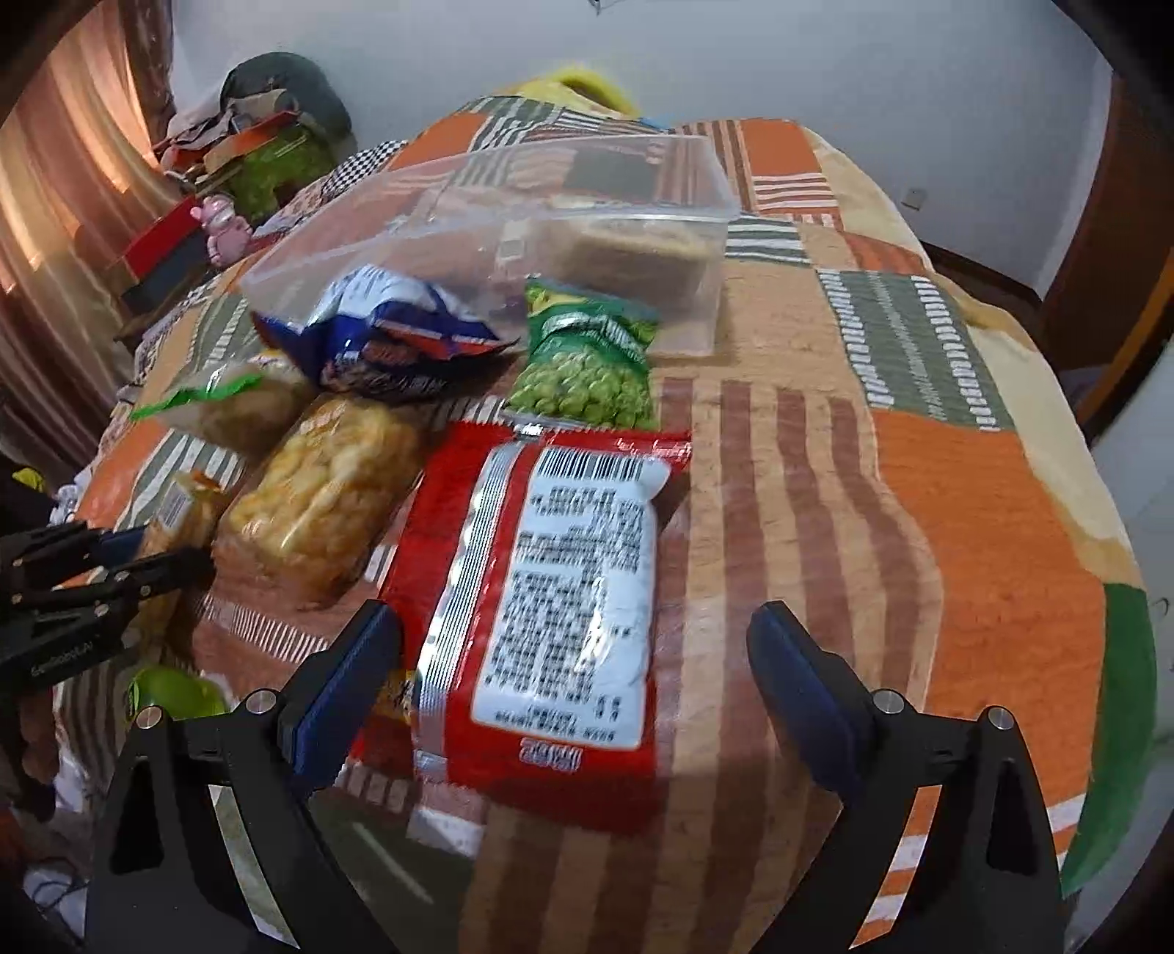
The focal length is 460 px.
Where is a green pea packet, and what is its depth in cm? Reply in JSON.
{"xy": [585, 372], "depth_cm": 16.0}
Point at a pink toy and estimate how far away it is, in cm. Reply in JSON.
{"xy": [230, 233], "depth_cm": 72.1}
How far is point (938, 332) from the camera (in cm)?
18.8
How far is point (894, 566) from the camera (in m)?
0.11
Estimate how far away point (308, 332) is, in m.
0.14
